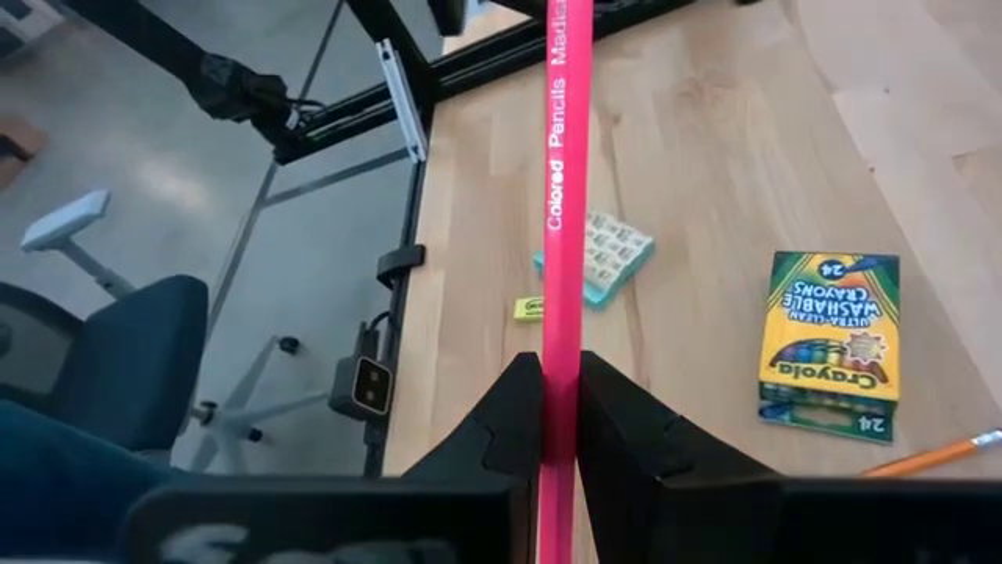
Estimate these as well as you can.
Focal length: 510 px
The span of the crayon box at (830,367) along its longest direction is 114 millimeters.
